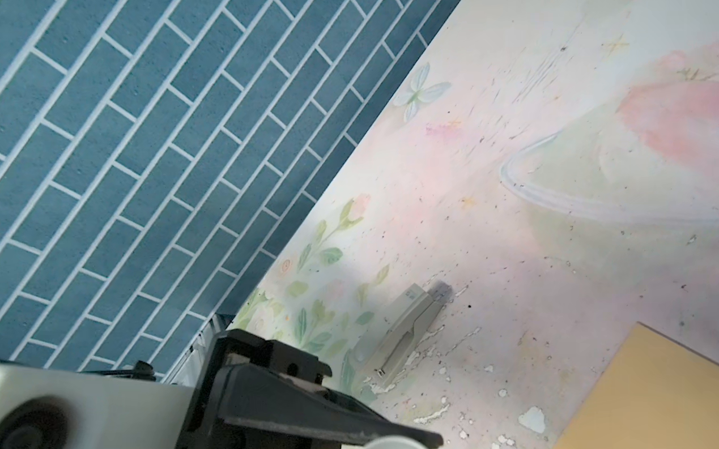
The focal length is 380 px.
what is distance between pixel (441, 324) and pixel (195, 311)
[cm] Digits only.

50.2

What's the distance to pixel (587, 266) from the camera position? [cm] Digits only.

30.5

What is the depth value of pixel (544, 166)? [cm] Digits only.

38.7

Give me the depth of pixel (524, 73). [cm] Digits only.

47.6

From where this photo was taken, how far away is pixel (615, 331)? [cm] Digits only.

26.6

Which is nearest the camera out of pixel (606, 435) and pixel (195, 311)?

pixel (606, 435)

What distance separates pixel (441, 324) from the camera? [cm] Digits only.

37.8

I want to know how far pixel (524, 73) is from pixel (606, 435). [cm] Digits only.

39.4

